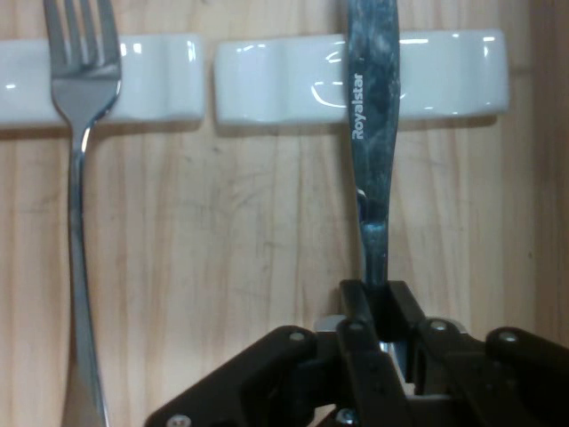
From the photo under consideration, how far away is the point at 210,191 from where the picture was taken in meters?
0.222

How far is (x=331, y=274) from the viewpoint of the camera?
22.1 cm

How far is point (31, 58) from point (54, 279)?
89mm

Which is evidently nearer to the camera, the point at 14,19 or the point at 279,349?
the point at 279,349

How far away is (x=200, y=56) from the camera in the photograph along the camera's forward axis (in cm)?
21.7

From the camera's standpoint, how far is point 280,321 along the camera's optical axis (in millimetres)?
221

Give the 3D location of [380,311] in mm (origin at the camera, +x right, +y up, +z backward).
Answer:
(31, -33, -178)

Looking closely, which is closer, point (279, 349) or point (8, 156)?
point (279, 349)

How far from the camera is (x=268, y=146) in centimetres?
22.2

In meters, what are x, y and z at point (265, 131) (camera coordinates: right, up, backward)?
(-0.008, 0.034, -0.222)

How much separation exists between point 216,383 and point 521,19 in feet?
0.637

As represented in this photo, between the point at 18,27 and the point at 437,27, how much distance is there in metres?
0.172

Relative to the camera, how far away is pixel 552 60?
0.220m

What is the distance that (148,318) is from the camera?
0.221 meters

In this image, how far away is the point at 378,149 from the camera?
193 mm

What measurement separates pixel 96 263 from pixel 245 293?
0.062 meters

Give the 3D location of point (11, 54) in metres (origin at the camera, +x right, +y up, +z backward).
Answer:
(-0.108, 0.062, -0.214)

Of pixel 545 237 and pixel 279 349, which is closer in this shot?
pixel 279 349

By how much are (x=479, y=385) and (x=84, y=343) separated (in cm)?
16.7

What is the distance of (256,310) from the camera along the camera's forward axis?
22.1 centimetres

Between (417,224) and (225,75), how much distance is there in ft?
0.324
